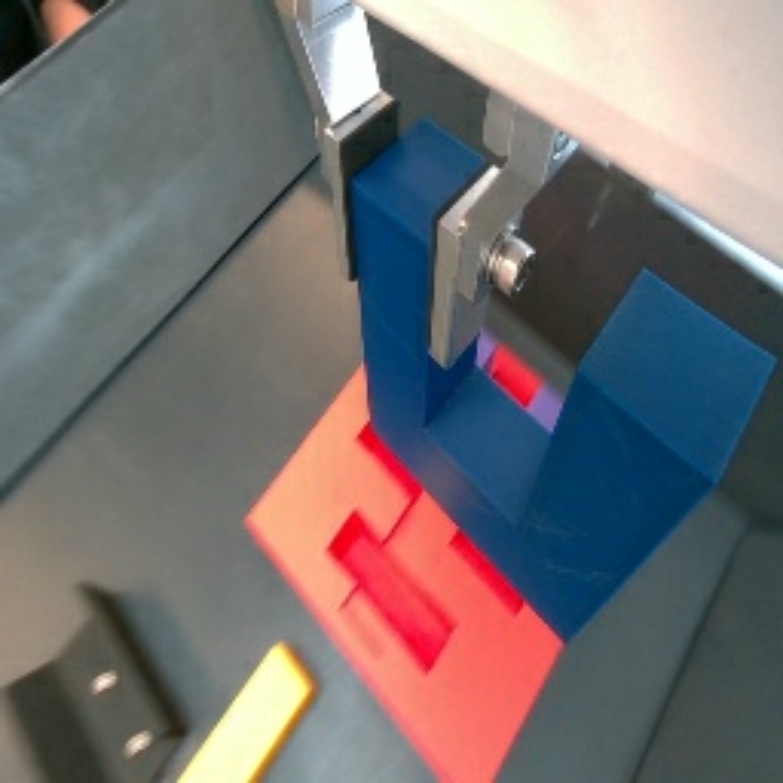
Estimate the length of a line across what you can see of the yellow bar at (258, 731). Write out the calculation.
Actual span ≈ 4.3 cm
Edge pixels: (227, 710), (277, 745)
Span in the image = √((277 - 227)² + (745 - 710)²) = 61 px
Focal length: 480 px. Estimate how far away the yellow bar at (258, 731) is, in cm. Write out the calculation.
Depth = focal length × actual span / span in the image = 480 × 4.3 / 61 = 33.8 cm
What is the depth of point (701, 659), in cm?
37.1
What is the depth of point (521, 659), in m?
0.34
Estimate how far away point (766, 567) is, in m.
0.38
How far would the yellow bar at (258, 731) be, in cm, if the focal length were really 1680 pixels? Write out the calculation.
Depth = focal length × actual span / span in the image = 1680 × 4.3 / 61 = 118.4 cm
